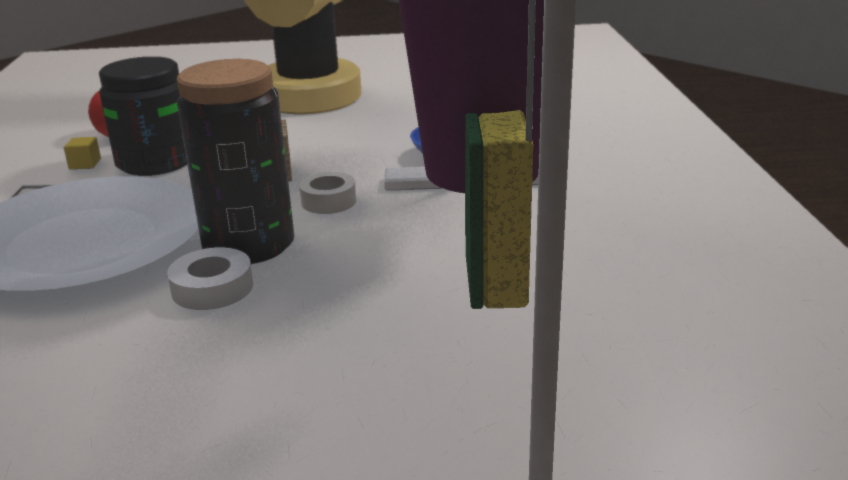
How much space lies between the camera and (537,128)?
1.392 ft

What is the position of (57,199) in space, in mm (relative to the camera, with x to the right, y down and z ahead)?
(-334, -37, 788)

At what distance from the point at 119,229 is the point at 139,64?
0.193 metres

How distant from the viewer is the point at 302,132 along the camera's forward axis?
953 millimetres

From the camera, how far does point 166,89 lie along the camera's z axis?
83.0cm

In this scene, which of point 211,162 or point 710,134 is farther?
point 710,134

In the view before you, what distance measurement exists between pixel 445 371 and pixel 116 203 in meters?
0.392

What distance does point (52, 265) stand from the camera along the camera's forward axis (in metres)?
0.693

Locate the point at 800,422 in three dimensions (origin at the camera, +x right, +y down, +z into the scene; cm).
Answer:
(21.9, 10.6, 50.4)

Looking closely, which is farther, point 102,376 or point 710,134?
point 710,134

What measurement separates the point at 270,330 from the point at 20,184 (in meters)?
0.396

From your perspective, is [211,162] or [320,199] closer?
[211,162]

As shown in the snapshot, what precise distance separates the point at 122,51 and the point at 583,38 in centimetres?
67.8

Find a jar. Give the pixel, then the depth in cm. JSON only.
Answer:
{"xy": [236, 157], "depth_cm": 64.3}

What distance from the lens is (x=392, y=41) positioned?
50.34 inches

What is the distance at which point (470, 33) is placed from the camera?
0.385m

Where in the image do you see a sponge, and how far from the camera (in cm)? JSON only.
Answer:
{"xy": [498, 209], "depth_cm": 38.8}

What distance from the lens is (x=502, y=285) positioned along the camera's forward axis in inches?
15.99

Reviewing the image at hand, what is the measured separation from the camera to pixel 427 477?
0.473 meters
